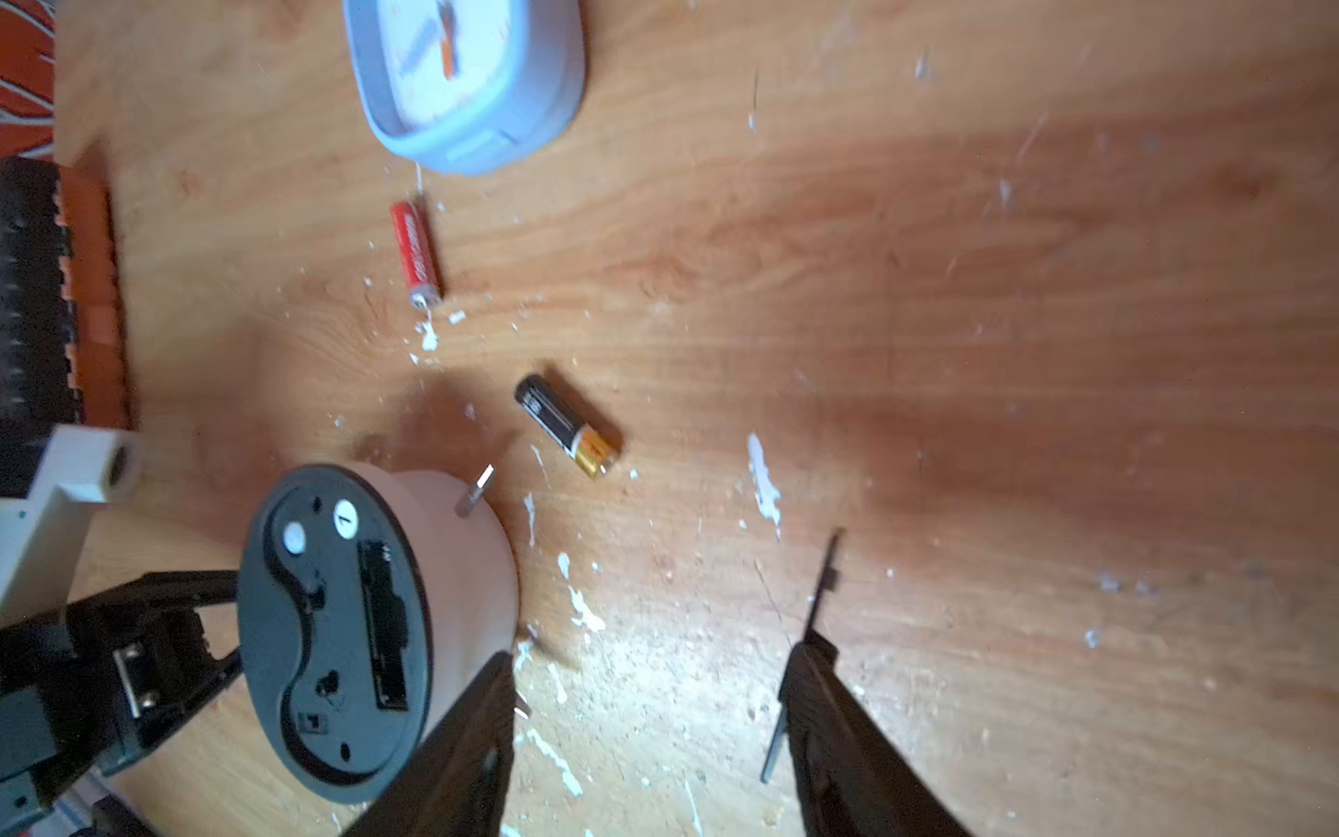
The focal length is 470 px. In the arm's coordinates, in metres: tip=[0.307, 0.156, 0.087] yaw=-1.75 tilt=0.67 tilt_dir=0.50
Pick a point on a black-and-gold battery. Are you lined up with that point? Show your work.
Black-and-gold battery: pixel (574, 434)
Going straight down, the gripper lands at: (753, 575)
Gap right in the picture ≈ -0.064 m
Gap up in the picture ≈ 0.044 m
Picture right, in the arm's axes = (cos(yaw), sin(yaw)) = (cos(-1.75), sin(-1.75)) = (-0.178, -0.984)
Picture up, in the arm's axes = (-sin(yaw), cos(yaw)) = (0.984, -0.178)
Move = gap right × picture right + gap up × picture up = -0.064 × (-0.178, -0.984) + 0.044 × (0.984, -0.178) = (0.055, 0.055) m
New position = tip + move = (0.307, 0.156) + (0.055, 0.055) = (0.362, 0.211) m
Length of the move = √(0.055² + 0.055²) = 0.078 m
Lined up (within 0.02 m)? 0.078 ≥ 0.02, so no
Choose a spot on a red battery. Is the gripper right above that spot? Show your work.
Red battery: pixel (411, 231)
Going straight down, the gripper lands at: (753, 575)
Gap right in the picture ≈ -0.158 m
Gap up in the picture ≈ 0.134 m
Picture right, in the arm's axes = (cos(yaw), sin(yaw)) = (cos(-1.75), sin(-1.75)) = (-0.178, -0.984)
Picture up, in the arm's axes = (-sin(yaw), cos(yaw)) = (0.984, -0.178)
Move = gap right × picture right + gap up × picture up = -0.158 × (-0.178, -0.984) + 0.134 × (0.984, -0.178) = (0.160, 0.132) m
New position = tip + move = (0.307, 0.156) + (0.160, 0.132) = (0.467, 0.288) m
Length of the move = √(0.160² + 0.132²) = 0.207 m
Lined up (within 0.02 m)? 0.207 ≥ 0.02, so no
